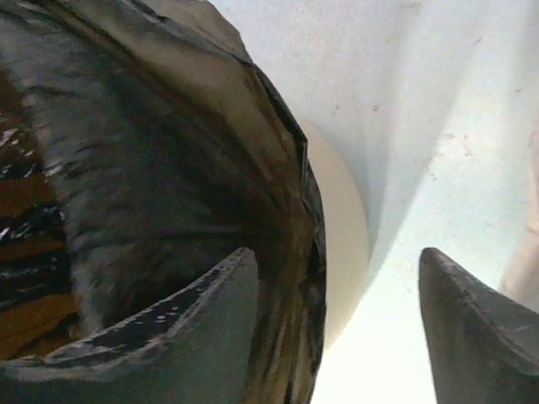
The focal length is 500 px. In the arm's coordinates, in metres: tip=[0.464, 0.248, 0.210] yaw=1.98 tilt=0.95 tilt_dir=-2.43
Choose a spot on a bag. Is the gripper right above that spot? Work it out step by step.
Bag: at (78, 142)
Spot straight below the gripper: (446, 220)
Gap right in the picture ≈ -0.047 m
Gap up in the picture ≈ 0.030 m
Picture right, in the arm's axes = (cos(yaw), sin(yaw)) = (cos(1.98), sin(1.98)) = (-0.398, 0.917)
Picture up, in the arm's axes = (-sin(yaw), cos(yaw)) = (-0.917, -0.398)
Move = gap right × picture right + gap up × picture up = -0.047 × (-0.398, 0.917) + 0.030 × (-0.917, -0.398) = (-0.009, -0.055) m
Goal = tip + move = (0.464, 0.248) + (-0.009, -0.055) = (0.455, 0.193) m
Distance to move = √((-0.009)² + (-0.055)²) = 0.056 m
Lined up (within 0.02 m)? 0.056 ≥ 0.02, so no
